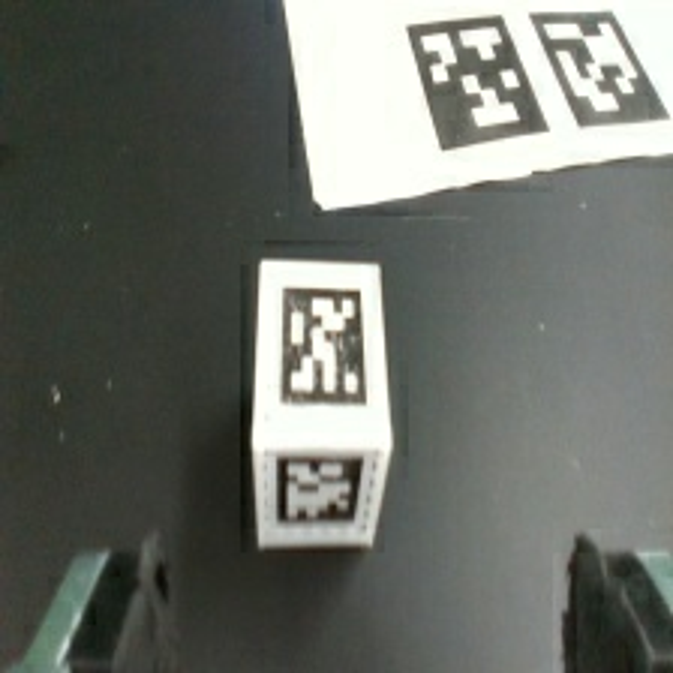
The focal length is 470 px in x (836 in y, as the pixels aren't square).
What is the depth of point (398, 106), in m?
0.193
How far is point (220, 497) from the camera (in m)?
0.128
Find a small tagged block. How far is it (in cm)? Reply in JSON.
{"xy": [319, 419], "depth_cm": 10.5}
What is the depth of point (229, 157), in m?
0.175
